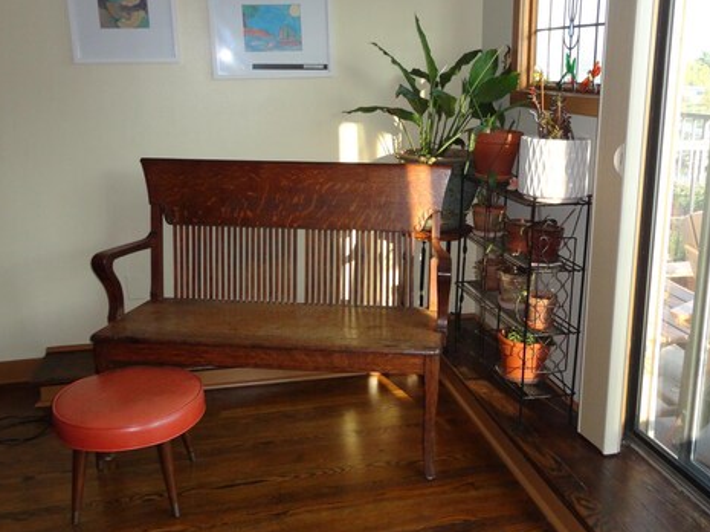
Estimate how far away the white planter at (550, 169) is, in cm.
226.0
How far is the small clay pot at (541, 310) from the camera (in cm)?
244.3
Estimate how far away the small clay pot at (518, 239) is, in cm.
258.2
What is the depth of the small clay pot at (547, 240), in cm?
239.8
